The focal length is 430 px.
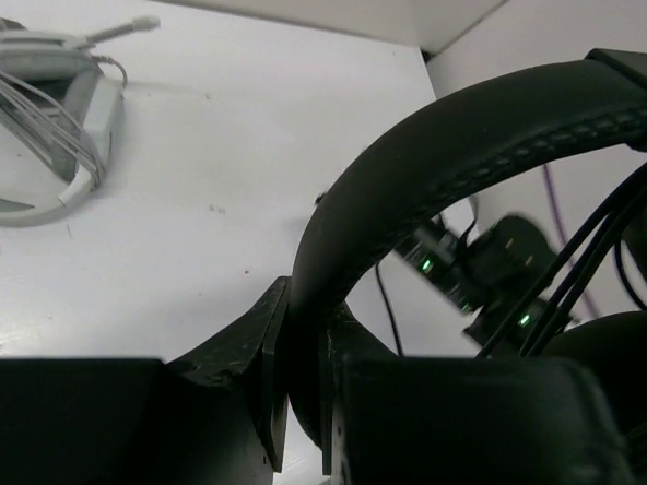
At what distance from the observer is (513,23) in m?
0.814

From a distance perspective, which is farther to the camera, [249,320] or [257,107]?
[257,107]

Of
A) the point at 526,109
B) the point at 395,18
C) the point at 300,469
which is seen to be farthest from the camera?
the point at 395,18

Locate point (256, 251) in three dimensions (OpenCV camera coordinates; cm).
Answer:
(-9.2, 1.3, 59.2)

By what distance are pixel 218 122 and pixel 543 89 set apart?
0.576 metres

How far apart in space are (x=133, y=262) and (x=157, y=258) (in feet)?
0.091

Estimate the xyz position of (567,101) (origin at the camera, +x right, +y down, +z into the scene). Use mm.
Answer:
(45, -26, 78)

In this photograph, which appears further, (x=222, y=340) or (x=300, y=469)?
(x=300, y=469)

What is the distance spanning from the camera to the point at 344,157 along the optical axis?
2.387 feet

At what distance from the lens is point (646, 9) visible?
0.648m

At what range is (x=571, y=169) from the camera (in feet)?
2.546

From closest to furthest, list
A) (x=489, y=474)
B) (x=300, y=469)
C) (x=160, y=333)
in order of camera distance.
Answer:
(x=489, y=474)
(x=160, y=333)
(x=300, y=469)

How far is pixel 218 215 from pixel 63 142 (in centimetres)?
20.4

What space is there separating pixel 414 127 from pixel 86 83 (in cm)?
44.1

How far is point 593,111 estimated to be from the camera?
0.248ft

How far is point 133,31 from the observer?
0.415 m

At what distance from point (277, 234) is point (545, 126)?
0.552m

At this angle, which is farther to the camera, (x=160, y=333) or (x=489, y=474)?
(x=160, y=333)

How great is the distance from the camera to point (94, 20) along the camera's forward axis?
0.540 meters

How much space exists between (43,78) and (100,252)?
0.610 ft

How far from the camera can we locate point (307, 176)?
2.212ft

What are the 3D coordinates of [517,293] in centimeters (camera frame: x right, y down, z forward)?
(18.4, 4.8, 40.5)

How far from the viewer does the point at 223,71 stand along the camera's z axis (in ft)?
2.073
